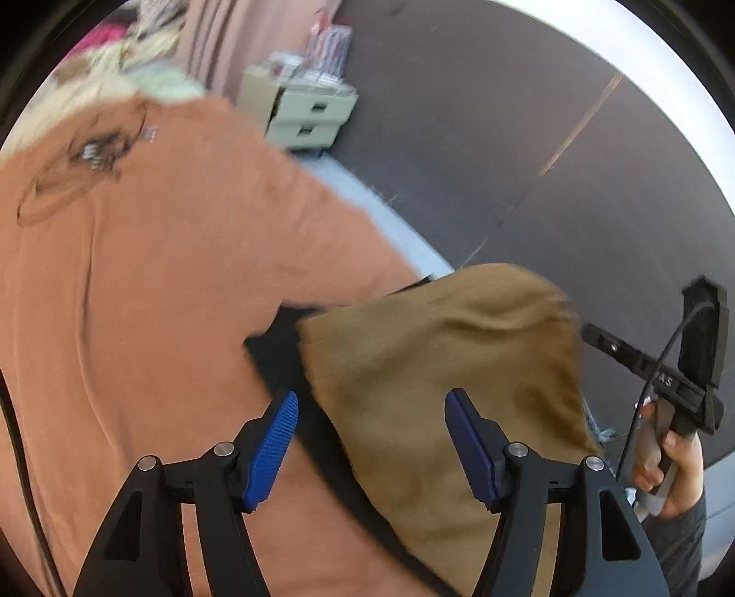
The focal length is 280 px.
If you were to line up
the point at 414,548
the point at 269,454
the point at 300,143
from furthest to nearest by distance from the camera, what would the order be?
1. the point at 300,143
2. the point at 414,548
3. the point at 269,454

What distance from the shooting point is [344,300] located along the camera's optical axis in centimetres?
29.9

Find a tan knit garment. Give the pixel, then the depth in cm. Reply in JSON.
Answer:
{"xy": [437, 368], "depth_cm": 21.5}

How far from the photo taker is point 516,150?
780mm

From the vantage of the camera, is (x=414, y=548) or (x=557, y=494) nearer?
(x=557, y=494)

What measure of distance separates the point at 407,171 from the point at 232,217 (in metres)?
1.001

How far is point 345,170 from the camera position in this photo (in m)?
1.272

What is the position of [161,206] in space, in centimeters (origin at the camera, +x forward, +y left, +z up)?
(26.0, 25.8, 13.7)

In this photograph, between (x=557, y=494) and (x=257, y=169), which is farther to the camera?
(x=257, y=169)

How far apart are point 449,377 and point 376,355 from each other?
63 millimetres

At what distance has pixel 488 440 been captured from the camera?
3.09 inches

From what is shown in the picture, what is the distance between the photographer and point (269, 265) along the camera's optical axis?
28.3 cm

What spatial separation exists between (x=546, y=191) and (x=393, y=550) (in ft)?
3.534

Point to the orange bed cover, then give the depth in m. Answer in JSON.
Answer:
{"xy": [161, 276], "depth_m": 0.222}

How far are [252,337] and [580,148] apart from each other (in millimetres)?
1082

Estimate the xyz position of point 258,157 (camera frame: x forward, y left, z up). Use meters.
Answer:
(0.378, 0.179, 0.258)

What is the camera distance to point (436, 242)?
46.18 inches

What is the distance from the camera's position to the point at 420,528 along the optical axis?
16.2cm

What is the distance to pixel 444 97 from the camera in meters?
0.824

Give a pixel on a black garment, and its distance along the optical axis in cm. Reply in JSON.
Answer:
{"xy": [276, 354], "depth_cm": 21.7}
